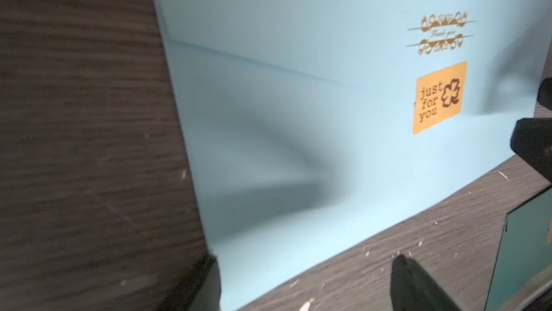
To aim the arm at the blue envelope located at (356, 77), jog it 0.021 m right and 0.054 m up.
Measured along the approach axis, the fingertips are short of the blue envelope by 0.037 m.
